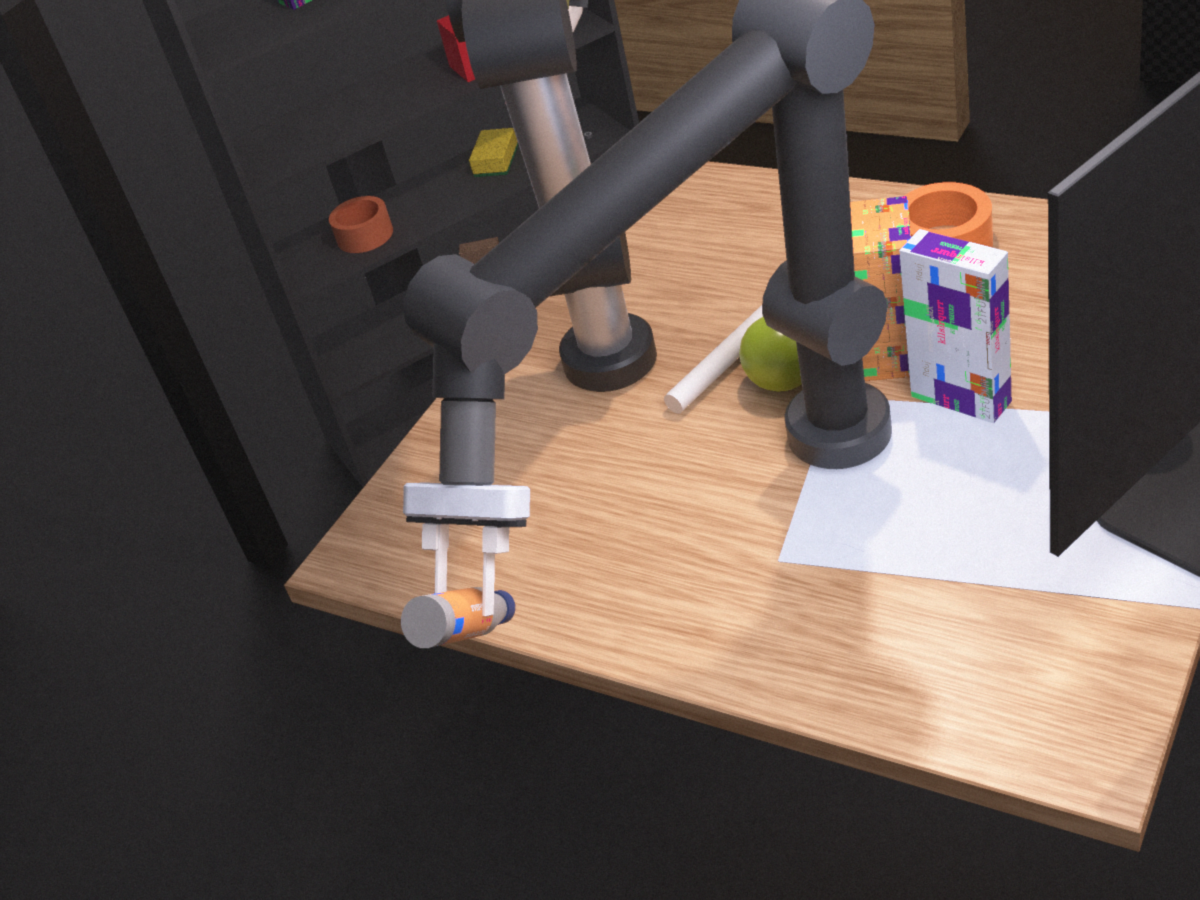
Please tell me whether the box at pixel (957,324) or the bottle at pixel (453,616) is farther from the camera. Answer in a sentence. The more distant is the box.
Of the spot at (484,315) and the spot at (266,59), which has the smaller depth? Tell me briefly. The spot at (484,315).
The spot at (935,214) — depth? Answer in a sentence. The depth is 1.79 m.
